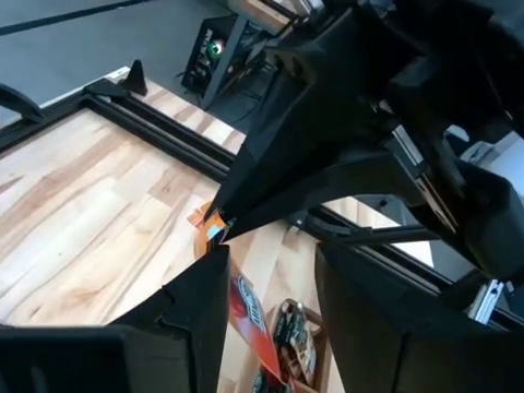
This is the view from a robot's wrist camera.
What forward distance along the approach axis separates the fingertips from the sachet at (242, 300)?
15 millimeters.
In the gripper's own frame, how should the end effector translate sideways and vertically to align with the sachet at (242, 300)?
Left: 10 millimeters and down: 25 millimeters.
